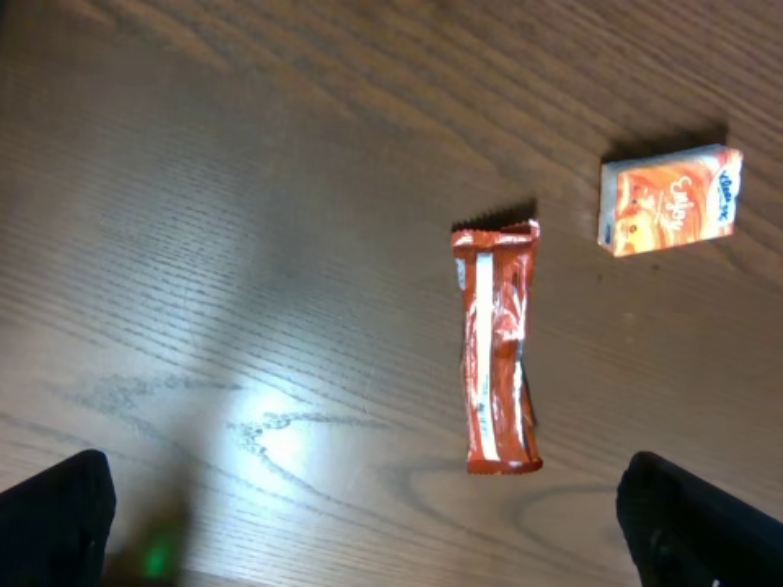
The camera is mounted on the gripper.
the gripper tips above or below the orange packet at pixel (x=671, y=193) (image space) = Below.
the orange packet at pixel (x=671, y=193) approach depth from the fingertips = 0.221 m.
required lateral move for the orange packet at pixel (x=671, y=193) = Right.
